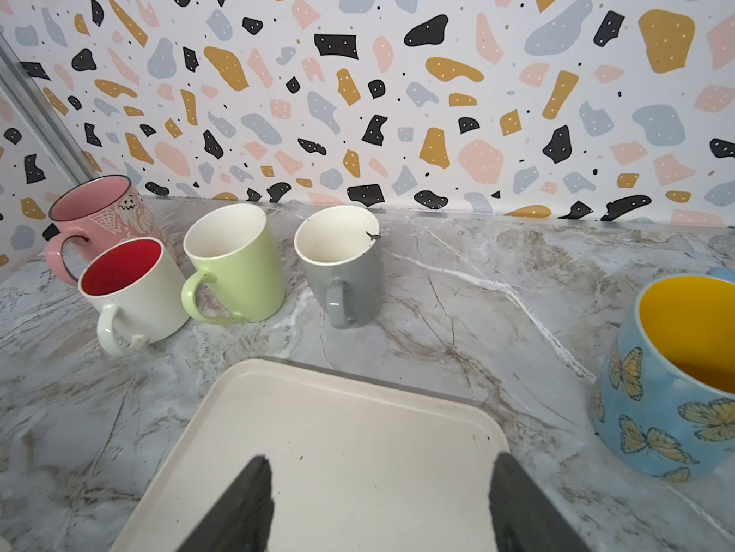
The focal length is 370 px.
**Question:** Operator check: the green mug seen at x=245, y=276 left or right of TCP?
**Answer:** Going by the photo, left.

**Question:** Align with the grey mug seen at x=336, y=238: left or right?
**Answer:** Left!

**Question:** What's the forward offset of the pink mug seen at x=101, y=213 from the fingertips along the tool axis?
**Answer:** Approximately 31.0 cm.

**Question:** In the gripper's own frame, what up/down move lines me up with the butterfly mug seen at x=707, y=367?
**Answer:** Shift 8.9 cm down.

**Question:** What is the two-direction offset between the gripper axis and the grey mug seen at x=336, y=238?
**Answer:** Go 4.9 cm left and 5.8 cm down.

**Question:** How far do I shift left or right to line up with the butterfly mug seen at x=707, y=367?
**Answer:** Maybe 22.9 cm right.

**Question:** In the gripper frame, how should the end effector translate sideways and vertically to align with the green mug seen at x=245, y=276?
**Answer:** Go 13.7 cm left and 8.4 cm down.

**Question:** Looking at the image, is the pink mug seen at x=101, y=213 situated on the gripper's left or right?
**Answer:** I'd say left.

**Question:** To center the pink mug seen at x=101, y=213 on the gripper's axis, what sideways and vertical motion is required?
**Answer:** Go 30.5 cm left and 4.2 cm down.

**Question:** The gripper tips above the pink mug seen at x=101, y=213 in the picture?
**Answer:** No.

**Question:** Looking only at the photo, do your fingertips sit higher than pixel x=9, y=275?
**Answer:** No.

